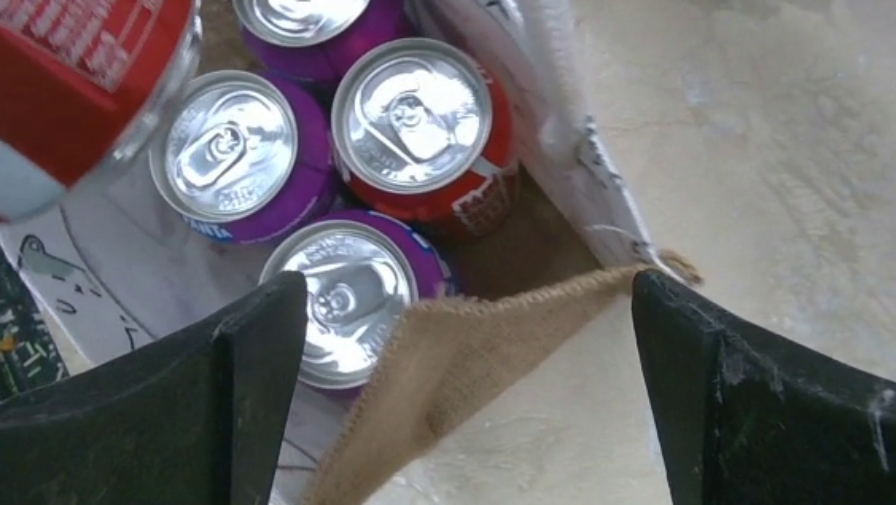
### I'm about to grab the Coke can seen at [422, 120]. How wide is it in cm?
Around 6.1 cm.

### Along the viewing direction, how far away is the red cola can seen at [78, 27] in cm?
Around 9.3 cm.

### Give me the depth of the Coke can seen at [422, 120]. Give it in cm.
Around 20.8 cm.

